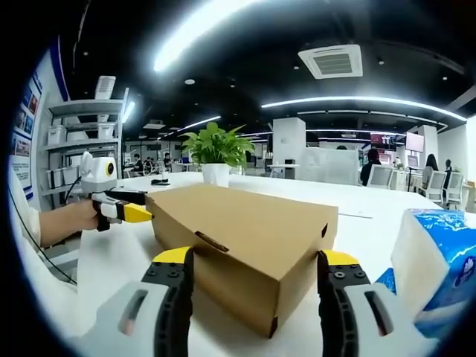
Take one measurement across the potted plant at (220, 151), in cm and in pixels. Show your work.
True span ≈ 26.9 cm
Endpoints: (199, 163), (246, 139)
Apparent span = √((246 - 199)² + (163 - 139)²) = 53 px
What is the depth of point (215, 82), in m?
2.86
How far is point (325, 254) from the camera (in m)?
0.09
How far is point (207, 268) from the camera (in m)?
0.12
